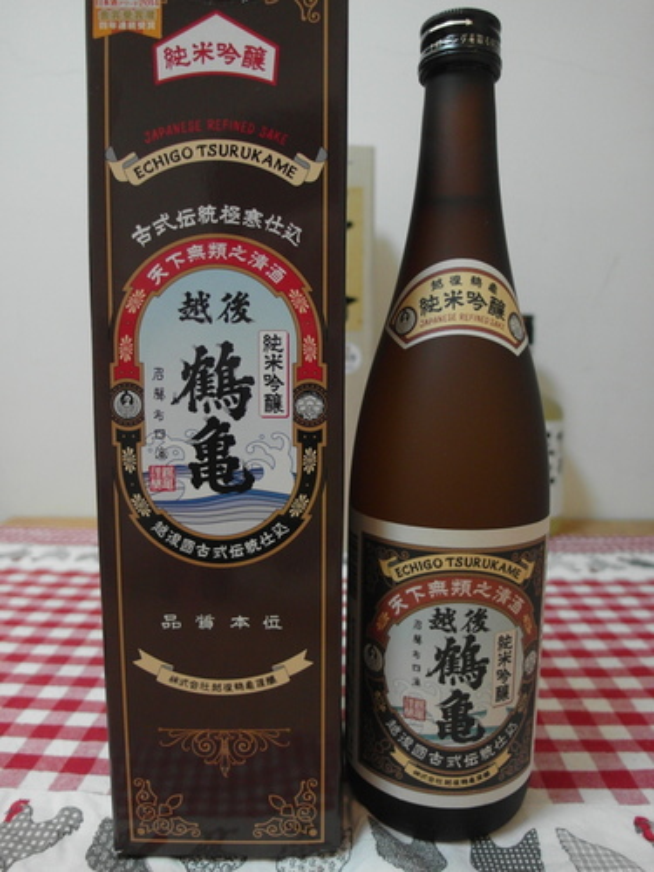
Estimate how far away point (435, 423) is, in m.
0.20
